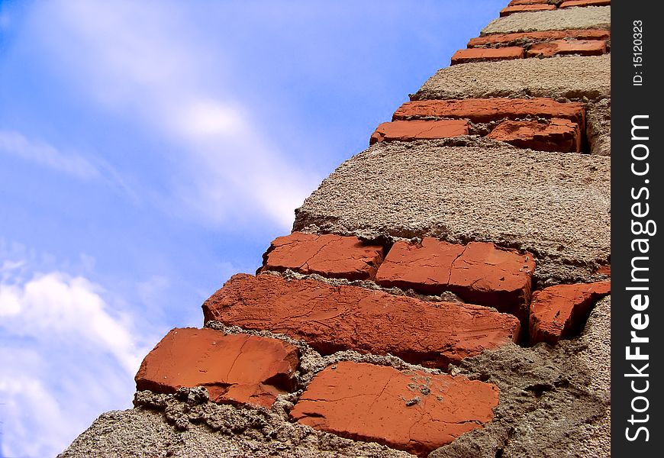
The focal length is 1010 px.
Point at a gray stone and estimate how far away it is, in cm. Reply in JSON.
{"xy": [475, 201], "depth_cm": 91.6}
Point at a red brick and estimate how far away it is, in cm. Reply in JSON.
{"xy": [361, 320], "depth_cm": 80.7}
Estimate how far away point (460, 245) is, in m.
0.867
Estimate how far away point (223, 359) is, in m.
0.788
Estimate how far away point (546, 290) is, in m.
0.820
